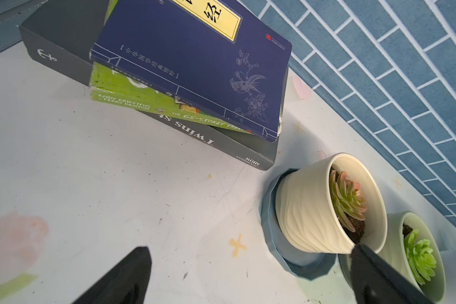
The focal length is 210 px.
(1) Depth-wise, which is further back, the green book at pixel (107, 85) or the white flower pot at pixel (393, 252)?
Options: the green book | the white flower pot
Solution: the white flower pot
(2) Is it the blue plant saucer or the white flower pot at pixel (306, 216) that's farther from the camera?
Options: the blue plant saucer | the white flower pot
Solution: the blue plant saucer
